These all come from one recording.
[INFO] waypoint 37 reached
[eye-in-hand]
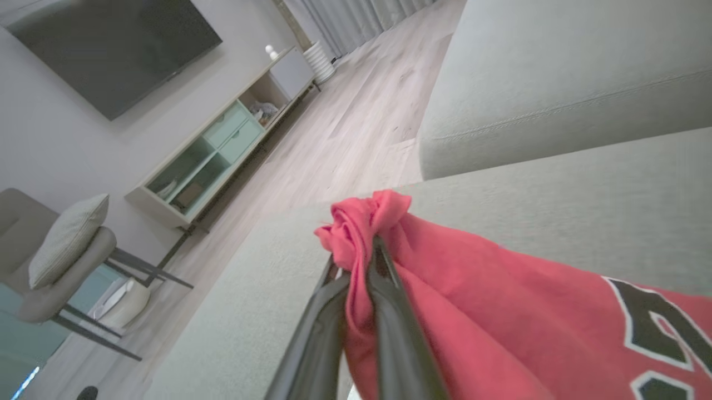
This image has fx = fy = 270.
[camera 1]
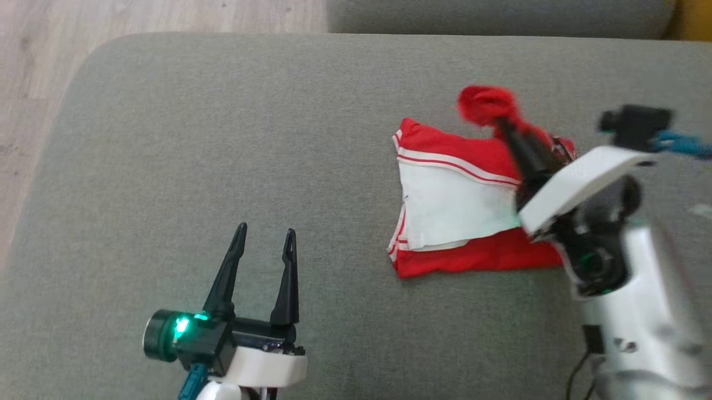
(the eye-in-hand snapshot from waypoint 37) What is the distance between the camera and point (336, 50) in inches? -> 139 inches
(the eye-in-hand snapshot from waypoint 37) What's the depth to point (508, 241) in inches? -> 9 inches
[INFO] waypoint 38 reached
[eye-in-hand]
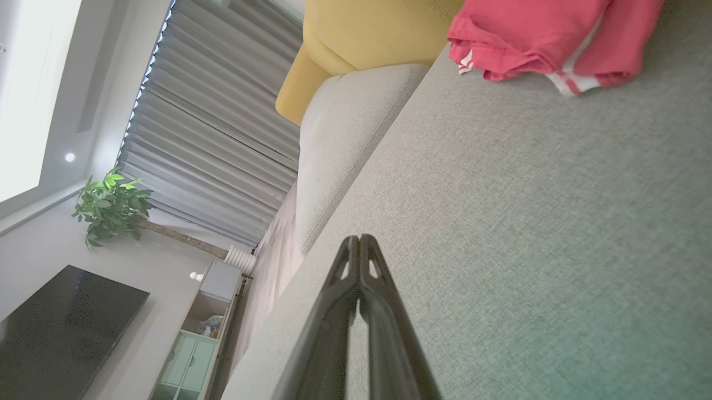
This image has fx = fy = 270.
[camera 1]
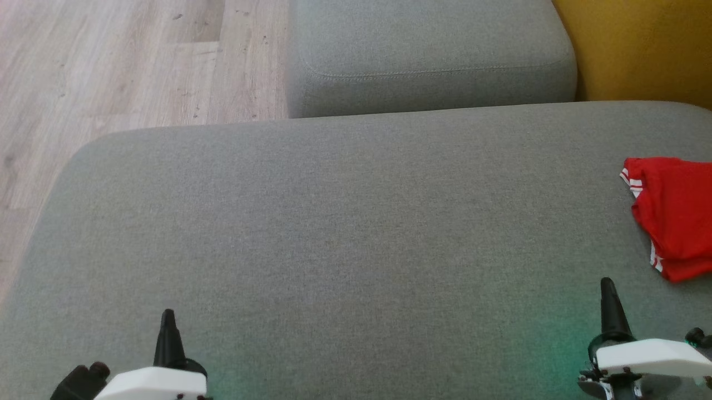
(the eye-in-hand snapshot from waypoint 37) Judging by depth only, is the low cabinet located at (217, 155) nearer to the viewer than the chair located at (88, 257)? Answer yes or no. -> no
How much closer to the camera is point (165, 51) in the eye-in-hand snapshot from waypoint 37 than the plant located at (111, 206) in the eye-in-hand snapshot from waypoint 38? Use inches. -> 27 inches
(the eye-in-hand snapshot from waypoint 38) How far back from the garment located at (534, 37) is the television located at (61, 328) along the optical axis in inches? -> 68 inches
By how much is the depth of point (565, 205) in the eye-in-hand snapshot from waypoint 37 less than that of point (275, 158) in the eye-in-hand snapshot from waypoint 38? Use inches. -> 134 inches
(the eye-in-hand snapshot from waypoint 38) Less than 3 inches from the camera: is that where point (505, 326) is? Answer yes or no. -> no
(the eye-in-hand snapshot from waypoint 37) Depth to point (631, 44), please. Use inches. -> 13 inches
